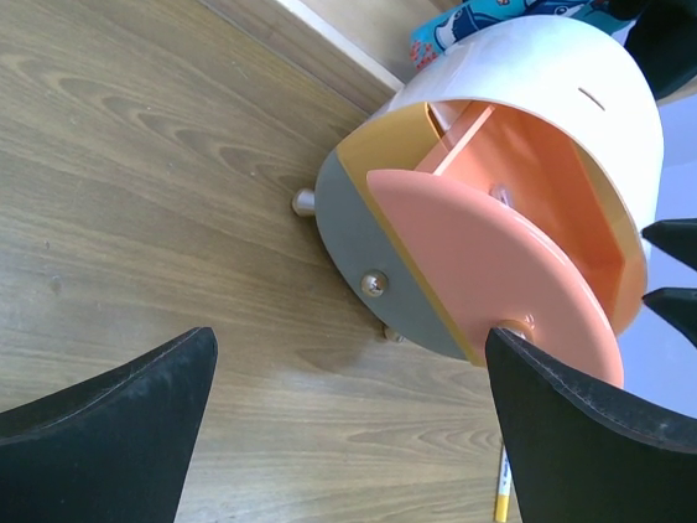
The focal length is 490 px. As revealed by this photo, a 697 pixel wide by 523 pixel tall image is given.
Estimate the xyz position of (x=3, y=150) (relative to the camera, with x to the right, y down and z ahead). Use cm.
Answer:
(-20.2, -6.5, 29.2)

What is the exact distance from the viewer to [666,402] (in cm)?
84.1

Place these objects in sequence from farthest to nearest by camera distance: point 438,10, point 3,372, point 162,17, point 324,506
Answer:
point 438,10 > point 324,506 > point 162,17 > point 3,372

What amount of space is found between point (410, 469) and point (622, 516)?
1.451ft

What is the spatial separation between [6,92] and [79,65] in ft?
0.163

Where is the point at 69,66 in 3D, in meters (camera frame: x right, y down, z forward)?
(-0.182, -0.127, 0.325)

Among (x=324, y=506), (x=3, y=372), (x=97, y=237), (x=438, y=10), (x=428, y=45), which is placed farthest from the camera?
(x=438, y=10)

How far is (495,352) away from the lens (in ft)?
0.456

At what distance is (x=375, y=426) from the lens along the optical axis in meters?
0.454

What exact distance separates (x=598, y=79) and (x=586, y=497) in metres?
0.304

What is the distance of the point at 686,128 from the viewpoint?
833mm

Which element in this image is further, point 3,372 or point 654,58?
point 654,58

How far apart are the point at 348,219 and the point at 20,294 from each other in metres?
0.216

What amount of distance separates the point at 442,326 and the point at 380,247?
3.31 inches

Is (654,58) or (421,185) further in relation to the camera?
(654,58)

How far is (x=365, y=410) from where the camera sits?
1.472 feet

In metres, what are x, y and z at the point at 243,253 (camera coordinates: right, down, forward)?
(-0.083, -0.006, 0.389)

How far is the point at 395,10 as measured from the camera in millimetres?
576

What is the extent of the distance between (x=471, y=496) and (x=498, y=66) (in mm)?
453

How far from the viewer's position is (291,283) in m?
0.415

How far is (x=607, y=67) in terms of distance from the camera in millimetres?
322

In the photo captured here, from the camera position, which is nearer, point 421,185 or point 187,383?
point 187,383

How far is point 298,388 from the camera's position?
40.2 cm
